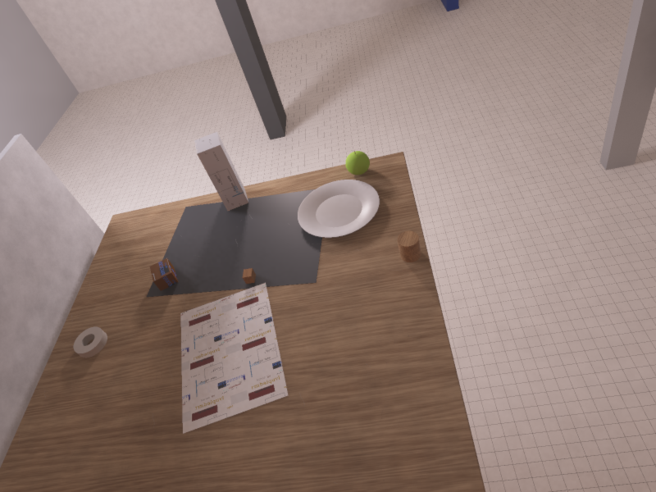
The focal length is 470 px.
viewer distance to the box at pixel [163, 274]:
1136 millimetres
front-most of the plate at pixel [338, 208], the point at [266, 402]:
the point at [266, 402]
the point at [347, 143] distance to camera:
2881 millimetres
